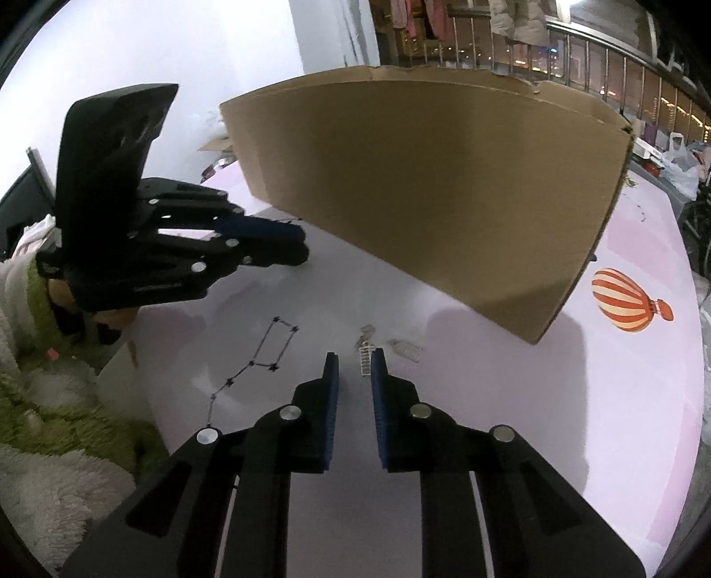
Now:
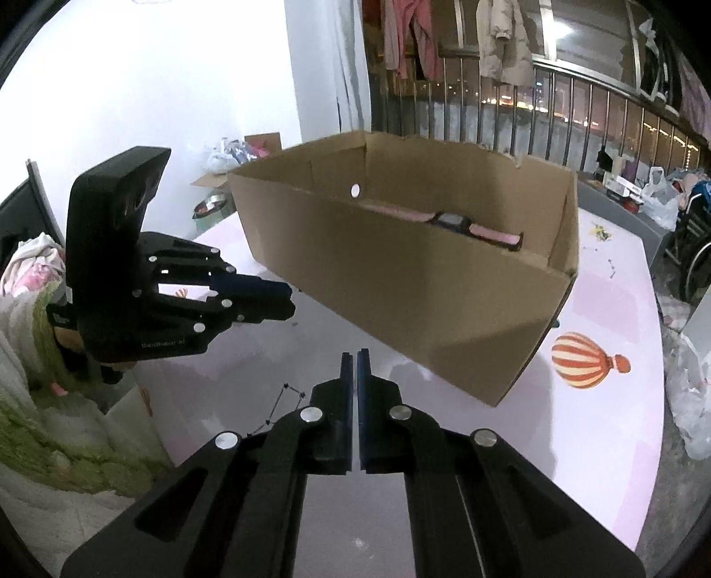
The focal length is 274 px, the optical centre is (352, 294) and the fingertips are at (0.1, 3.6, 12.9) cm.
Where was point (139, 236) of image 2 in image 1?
[140, 181]
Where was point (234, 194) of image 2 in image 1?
[232, 135]
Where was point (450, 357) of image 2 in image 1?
[484, 291]
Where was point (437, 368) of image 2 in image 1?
[470, 301]
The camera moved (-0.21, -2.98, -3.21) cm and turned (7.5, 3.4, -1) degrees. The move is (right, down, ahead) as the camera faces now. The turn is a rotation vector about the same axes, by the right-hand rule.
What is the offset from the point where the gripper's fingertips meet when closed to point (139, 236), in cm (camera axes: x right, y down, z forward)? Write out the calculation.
Match in image 1: (140, 181)
Lens distortion: too large to triangulate
Depth by eye ≈ 17.3 cm
Right of the camera ≈ -17.8 cm
Down from the camera ≈ -4.9 cm
From the fingertips = (right, down, depth) − fingertips = (-17.8, -4.9, 17.3) − (0.1, 3.6, 12.9) = (-17.9, -8.5, 4.4) cm
Between the fingers? no
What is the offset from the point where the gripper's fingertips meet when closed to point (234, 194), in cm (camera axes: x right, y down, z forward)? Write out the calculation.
Match in image 1: (232, 135)
Lens distortion: too large to triangulate
Depth by eye ≈ 25.4 cm
Right of the camera ≈ -12.4 cm
Down from the camera ≈ -10.5 cm
From the fingertips = (right, down, depth) − fingertips = (-12.4, -10.5, 25.4) − (0.1, 3.6, 12.9) = (-12.5, -14.1, 12.5) cm
Between the fingers? no
